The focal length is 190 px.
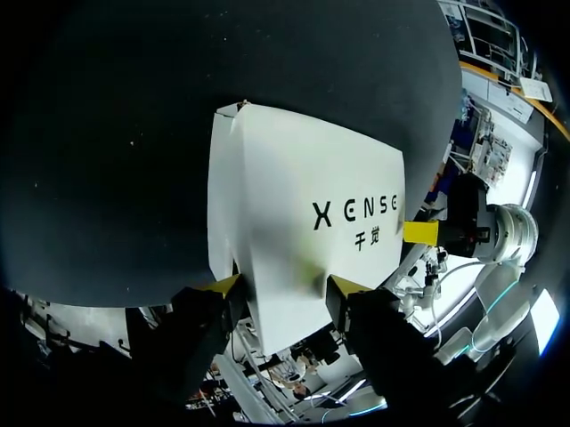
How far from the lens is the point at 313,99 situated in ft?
0.444

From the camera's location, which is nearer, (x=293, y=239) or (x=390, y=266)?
(x=293, y=239)

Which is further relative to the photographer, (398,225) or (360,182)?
(398,225)

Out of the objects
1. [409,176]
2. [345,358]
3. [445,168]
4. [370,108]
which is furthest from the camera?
[345,358]

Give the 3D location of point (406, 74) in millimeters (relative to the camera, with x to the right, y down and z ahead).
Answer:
(167, -188, 171)

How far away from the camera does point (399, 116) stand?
20.7cm

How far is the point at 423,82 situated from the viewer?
0.199 metres

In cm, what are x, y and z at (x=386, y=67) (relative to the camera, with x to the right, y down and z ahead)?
(11.6, -16.6, 14.9)

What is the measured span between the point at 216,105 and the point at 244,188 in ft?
0.221

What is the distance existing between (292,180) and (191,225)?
96 mm

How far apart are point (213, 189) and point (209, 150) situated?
27 mm

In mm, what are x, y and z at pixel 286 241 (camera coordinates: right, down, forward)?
(0, 16, 93)

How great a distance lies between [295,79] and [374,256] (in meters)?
0.164

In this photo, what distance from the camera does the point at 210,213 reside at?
13.3 cm

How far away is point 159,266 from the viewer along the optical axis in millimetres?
138

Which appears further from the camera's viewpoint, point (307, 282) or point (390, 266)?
point (390, 266)

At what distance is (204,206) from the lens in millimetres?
137

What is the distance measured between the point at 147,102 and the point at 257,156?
81mm

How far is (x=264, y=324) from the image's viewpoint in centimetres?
9.7

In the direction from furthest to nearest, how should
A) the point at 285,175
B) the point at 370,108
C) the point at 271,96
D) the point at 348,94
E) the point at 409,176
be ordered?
the point at 409,176, the point at 370,108, the point at 348,94, the point at 271,96, the point at 285,175

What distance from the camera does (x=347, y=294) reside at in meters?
0.075

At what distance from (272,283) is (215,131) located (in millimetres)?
95

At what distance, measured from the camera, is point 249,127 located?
0.078 m
